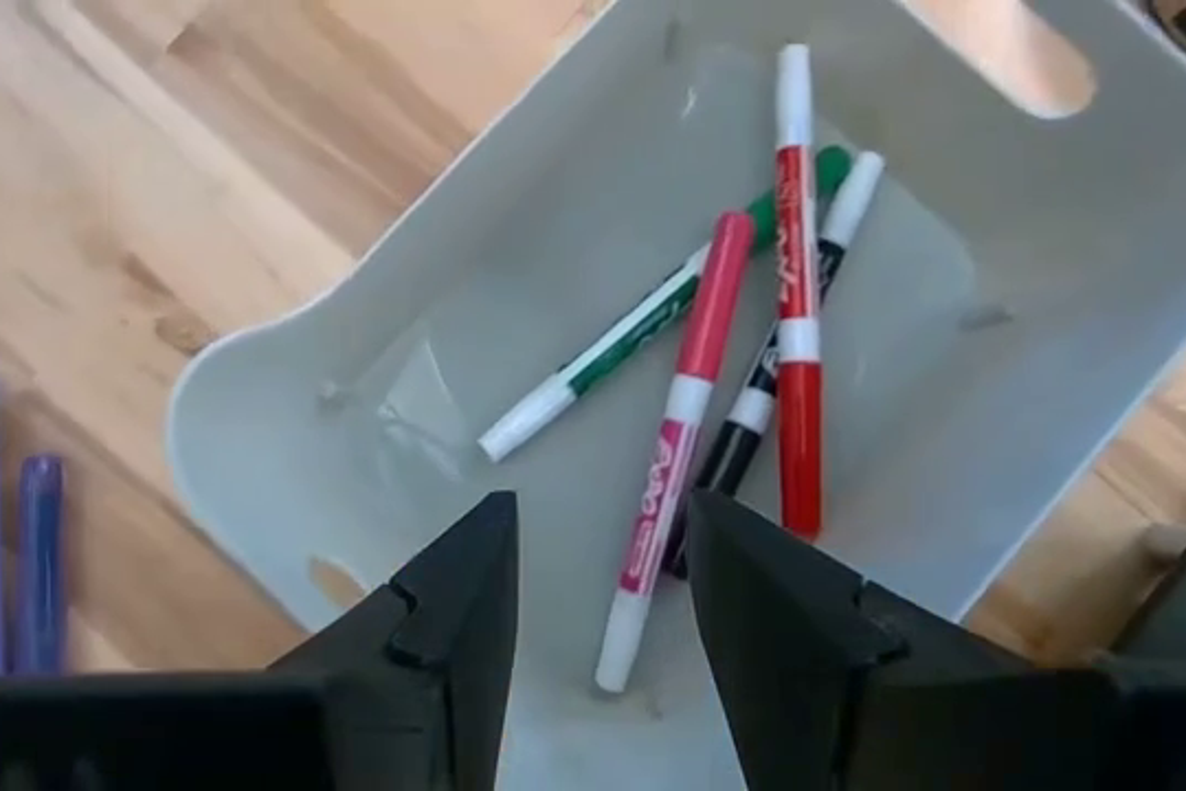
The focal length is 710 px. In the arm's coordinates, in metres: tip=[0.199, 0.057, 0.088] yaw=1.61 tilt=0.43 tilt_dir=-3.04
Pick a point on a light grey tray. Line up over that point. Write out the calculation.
Light grey tray: pixel (354, 418)
Where the gripper would land: (590, 485)
Offset right in the picture ≈ -0.068 m
Offset up in the picture ≈ 0.020 m
Picture right, in the arm's axes = (cos(yaw), sin(yaw)) = (cos(1.61), sin(1.61)) = (-0.039, 0.999)
Picture up, in the arm's axes = (-sin(yaw), cos(yaw)) = (-0.999, -0.039)
Move = offset right · picture right + offset up · picture up = -0.068 · (-0.039, 0.999) + 0.020 · (-0.999, -0.039) = (-0.017, -0.069) m
New position = tip + move = (0.199, 0.057) + (-0.017, -0.069) = (0.182, -0.012) m
Length of the move = √((-0.017)² + (-0.069)²) = 0.071 m
Lined up before the move (within 0.02 m)? 0.071 ≥ 0.02, so no
